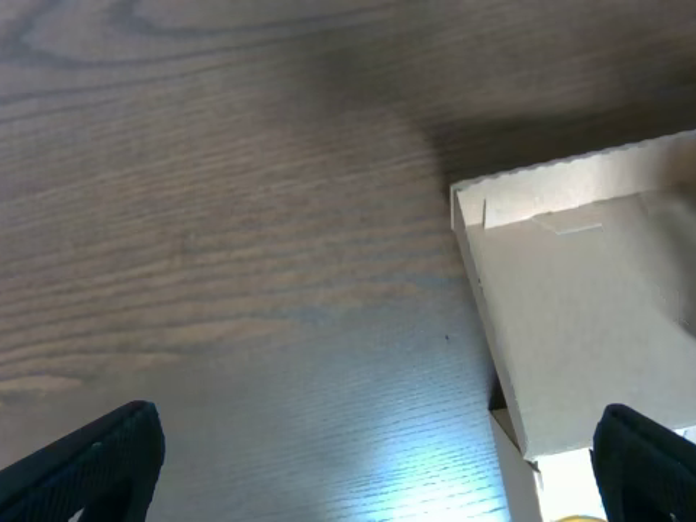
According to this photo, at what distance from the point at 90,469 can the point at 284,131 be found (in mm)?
288

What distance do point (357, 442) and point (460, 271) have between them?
0.447ft

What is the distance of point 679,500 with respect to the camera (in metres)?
0.07

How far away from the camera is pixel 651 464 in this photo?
2.88 inches

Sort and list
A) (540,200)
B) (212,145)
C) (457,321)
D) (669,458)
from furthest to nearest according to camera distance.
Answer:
(212,145) → (457,321) → (540,200) → (669,458)

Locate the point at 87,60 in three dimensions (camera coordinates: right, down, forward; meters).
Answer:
(-0.189, -0.146, 0.351)

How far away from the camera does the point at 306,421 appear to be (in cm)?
32.5

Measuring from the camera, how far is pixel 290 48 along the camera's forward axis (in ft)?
1.11

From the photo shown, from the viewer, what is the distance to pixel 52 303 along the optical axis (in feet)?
1.14

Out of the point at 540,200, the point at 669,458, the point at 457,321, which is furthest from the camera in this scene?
the point at 457,321

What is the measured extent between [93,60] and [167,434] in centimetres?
27.4

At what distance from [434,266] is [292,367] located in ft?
0.39

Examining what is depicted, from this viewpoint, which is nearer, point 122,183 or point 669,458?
point 669,458

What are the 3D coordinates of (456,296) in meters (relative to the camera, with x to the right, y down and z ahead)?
(0.074, 0.024, 0.319)

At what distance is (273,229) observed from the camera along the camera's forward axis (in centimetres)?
33.3

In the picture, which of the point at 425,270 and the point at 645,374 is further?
the point at 425,270

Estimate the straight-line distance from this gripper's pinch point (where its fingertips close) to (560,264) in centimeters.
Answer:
21.6

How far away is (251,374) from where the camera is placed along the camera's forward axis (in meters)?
0.33

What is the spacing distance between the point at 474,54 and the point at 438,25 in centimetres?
3.3

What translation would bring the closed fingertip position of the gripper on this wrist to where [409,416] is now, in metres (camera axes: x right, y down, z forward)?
(0.038, 0.072, 0.223)

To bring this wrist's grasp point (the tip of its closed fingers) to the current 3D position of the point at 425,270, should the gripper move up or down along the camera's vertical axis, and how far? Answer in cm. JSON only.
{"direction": "up", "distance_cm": 2.7}

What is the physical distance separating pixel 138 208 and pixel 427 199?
20.5 cm

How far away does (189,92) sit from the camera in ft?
1.13

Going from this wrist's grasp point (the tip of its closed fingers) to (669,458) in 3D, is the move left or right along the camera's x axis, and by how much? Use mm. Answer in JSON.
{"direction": "right", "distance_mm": 45}

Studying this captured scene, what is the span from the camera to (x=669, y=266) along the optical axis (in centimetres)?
25.7

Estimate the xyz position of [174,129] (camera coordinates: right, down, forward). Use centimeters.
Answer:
(-12.3, -9.4, 34.3)

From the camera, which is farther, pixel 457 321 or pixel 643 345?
pixel 457 321
